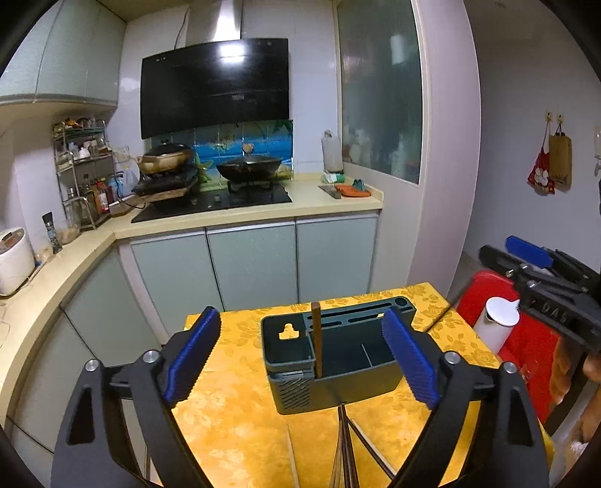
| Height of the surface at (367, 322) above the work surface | 16.1 centimetres |
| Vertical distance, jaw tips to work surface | 28.7 centimetres |
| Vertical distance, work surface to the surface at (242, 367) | 0.0 centimetres |
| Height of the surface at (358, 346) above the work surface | 11.3 centimetres |
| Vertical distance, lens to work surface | 37.9 centimetres |
